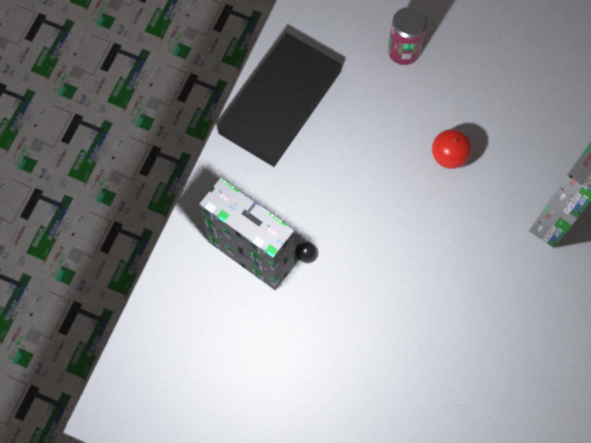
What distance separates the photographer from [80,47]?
3064 mm

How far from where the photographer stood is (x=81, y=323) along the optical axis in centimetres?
280.7

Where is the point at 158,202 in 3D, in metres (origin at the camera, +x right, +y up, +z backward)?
(-0.373, 0.051, -2.915)

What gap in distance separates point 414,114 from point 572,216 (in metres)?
0.40

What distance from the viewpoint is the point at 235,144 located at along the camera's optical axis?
2.07m

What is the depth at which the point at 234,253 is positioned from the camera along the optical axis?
1942mm

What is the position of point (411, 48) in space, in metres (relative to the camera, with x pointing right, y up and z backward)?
(0.223, 0.332, -2.058)

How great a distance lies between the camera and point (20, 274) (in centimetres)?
284.9

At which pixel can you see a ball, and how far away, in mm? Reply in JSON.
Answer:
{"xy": [306, 251], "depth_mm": 1964}

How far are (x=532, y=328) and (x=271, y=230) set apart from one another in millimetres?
535

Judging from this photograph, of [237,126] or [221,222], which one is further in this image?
[237,126]

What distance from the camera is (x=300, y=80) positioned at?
2078 millimetres

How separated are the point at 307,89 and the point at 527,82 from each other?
437 mm

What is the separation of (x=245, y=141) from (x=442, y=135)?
14.70 inches

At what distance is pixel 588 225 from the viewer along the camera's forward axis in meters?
2.02

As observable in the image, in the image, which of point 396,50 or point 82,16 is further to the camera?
point 82,16

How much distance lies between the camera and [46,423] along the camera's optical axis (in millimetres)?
2725

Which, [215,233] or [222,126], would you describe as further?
[222,126]
